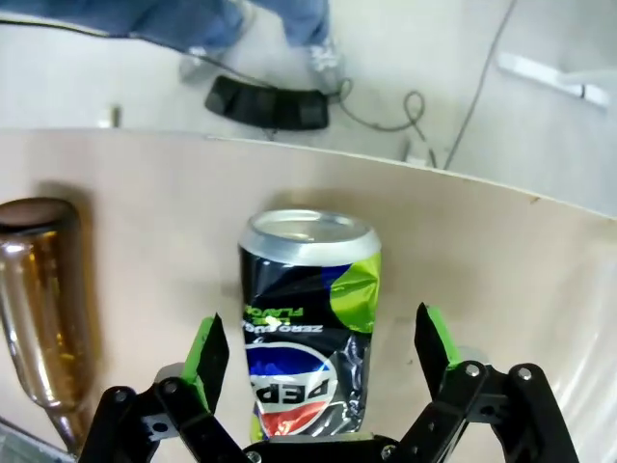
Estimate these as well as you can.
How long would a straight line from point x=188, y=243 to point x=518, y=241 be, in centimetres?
15.1 cm

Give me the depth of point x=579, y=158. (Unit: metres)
0.708 m

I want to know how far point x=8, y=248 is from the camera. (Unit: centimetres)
11.6 cm

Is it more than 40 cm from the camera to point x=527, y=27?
yep

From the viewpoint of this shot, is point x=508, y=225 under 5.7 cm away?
nope

